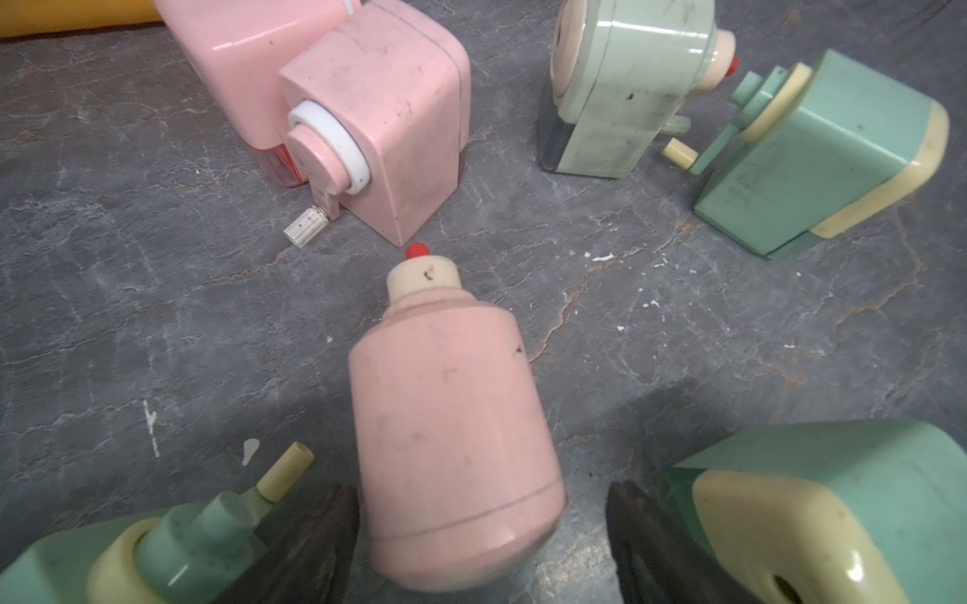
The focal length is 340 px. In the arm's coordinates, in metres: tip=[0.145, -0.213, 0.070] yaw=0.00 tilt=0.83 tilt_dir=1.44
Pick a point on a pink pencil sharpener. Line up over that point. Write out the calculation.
Pink pencil sharpener: at (450, 444)
Spot straight below the gripper: (480, 495)
Error right in the image ≈ -0.010 m
Error up in the image ≈ 0.013 m
Image right, in the arm's axes = (cos(yaw), sin(yaw)) = (cos(0.00), sin(0.00)) = (1.000, 0.000)
Image up, in the arm's axes = (-sin(yaw), cos(yaw)) = (0.000, 1.000)
Move = error right × image right + error up × image up = -0.010 × (1.000, 0.000) + 0.013 × (0.000, 1.000) = (-0.010, 0.013) m
Target = tip + move = (0.145, -0.213) + (-0.010, 0.013) = (0.135, -0.200) m
Distance to move = √((-0.010)² + 0.013²) = 0.016 m
Lined up already (within 0.02 m)? 0.016 < 0.02, so yes
